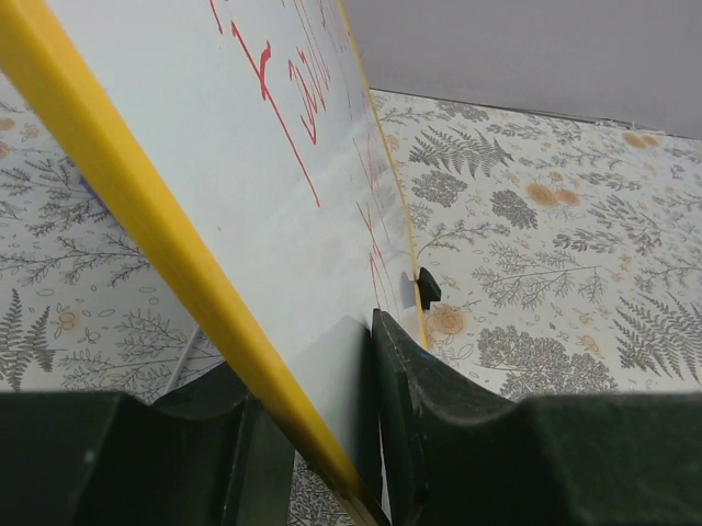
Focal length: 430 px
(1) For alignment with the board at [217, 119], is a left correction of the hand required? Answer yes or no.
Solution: Yes.
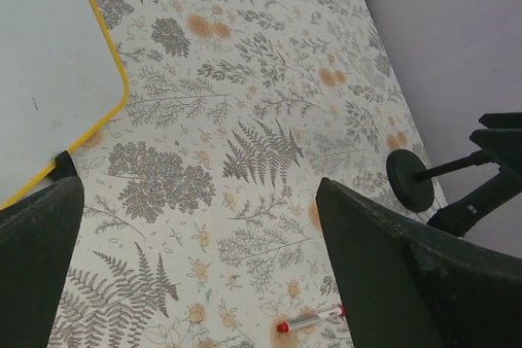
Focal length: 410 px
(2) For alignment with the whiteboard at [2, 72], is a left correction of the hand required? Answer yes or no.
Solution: Yes.
